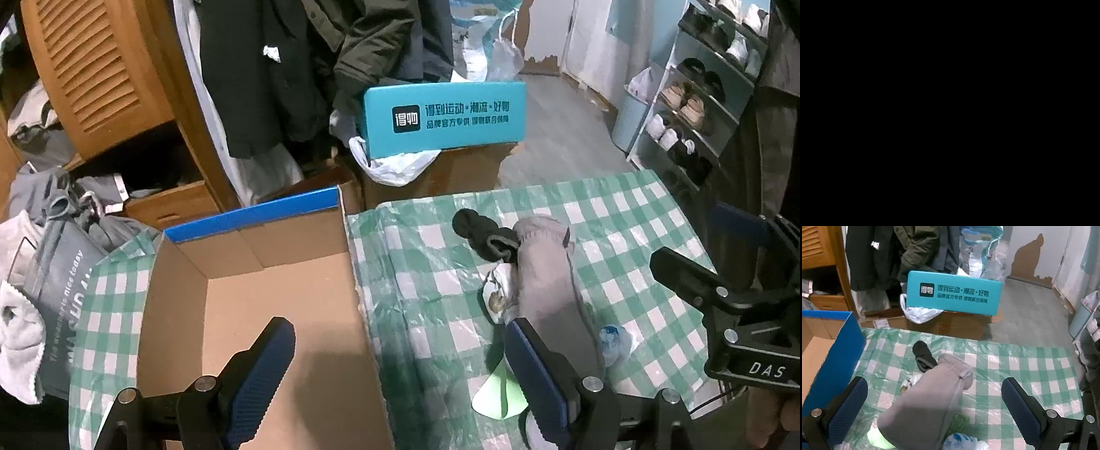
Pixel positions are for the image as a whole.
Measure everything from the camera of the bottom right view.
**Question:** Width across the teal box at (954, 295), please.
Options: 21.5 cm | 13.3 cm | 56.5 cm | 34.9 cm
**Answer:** 13.3 cm

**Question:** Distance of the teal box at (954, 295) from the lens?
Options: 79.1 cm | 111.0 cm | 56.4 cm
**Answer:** 56.4 cm

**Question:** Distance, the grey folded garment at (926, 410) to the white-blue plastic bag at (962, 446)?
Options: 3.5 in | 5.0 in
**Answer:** 3.5 in

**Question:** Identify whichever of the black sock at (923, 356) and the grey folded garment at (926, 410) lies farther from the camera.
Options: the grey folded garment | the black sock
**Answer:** the black sock

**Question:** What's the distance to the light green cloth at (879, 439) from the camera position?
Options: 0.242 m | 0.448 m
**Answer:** 0.242 m

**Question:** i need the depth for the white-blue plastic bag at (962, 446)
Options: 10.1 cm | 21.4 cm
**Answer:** 21.4 cm

